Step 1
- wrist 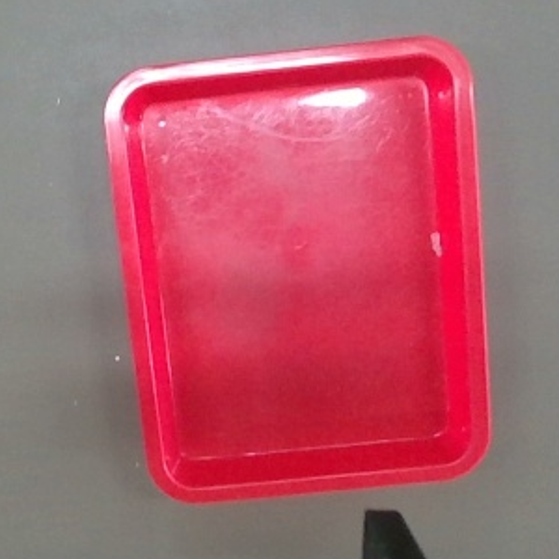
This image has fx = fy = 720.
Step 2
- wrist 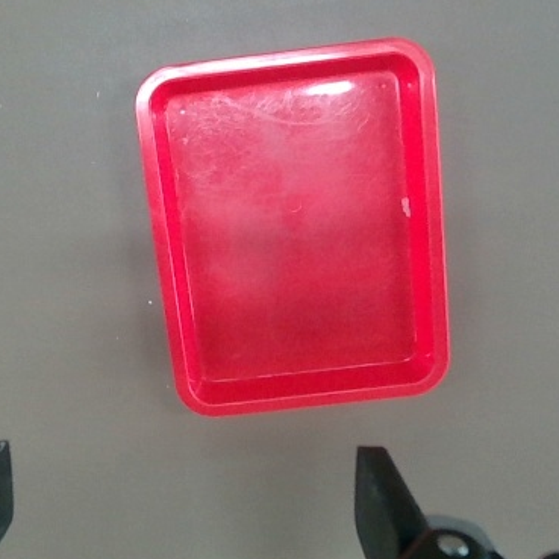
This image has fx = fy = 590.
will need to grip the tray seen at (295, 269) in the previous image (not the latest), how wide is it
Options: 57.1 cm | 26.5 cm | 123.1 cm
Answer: 26.5 cm
